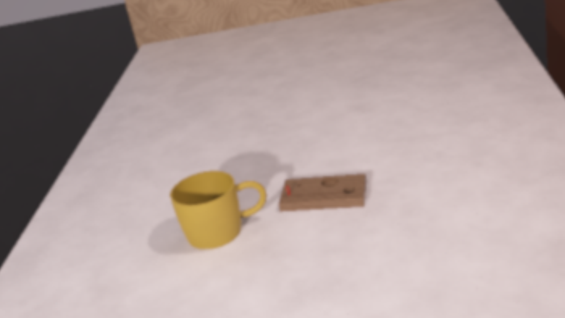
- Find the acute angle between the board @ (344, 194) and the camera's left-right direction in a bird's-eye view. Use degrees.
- 9°.
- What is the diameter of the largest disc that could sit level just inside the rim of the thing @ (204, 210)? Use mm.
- 84 mm.
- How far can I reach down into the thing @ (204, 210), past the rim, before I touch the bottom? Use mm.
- 67 mm.
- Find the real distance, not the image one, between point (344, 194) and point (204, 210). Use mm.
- 200 mm.
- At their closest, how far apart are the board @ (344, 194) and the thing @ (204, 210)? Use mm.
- 24 mm.
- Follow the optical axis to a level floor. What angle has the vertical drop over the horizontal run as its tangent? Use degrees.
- 28°.
